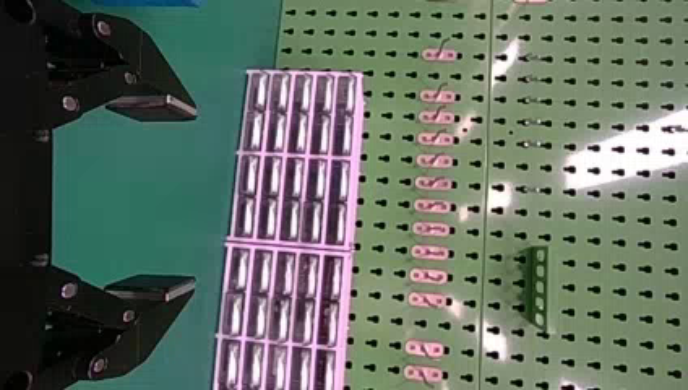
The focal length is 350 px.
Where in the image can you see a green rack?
(536, 286)

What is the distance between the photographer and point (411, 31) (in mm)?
812

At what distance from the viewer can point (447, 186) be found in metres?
0.762

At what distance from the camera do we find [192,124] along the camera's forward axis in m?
0.497

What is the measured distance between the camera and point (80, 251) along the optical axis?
320 mm

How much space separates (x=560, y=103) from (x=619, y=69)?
14.8 cm

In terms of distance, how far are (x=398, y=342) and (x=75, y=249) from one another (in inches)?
23.88

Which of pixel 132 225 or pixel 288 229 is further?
pixel 288 229

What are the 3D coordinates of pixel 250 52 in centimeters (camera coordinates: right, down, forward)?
(-18.6, -28.4, 68.2)

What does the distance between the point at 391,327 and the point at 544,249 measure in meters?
0.342

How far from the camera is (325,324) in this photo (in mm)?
603

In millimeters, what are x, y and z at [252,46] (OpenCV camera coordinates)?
(-184, -299, 686)

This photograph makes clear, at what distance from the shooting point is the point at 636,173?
73.2 cm

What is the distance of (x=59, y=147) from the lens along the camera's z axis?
11.74 inches

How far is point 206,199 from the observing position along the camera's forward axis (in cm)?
55.6

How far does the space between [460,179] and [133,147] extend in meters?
0.612

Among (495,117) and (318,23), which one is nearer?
(495,117)
